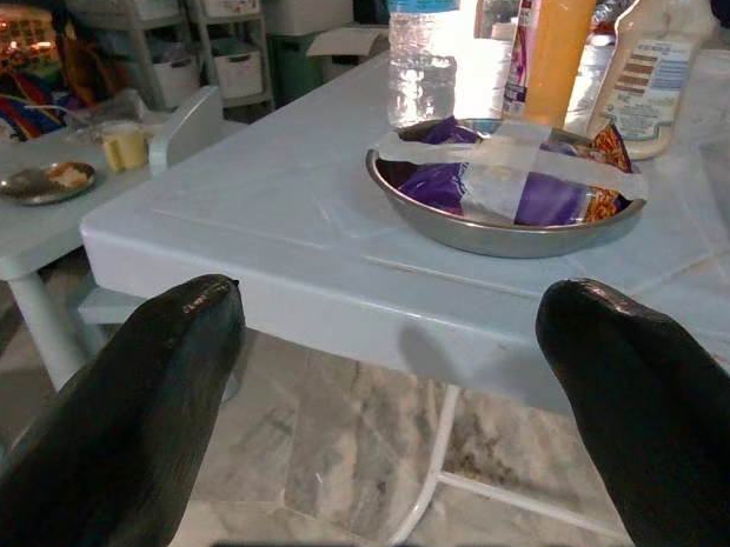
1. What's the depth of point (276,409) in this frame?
roughly 1.048 m
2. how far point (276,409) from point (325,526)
roughly 0.276 m
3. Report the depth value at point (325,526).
roughly 0.858 m
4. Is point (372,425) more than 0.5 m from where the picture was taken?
yep
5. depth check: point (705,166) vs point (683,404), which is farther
point (705,166)
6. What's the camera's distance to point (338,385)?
roughly 1.101 m
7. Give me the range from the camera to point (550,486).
roughly 0.899 m
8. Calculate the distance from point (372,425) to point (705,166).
roughly 0.803 m
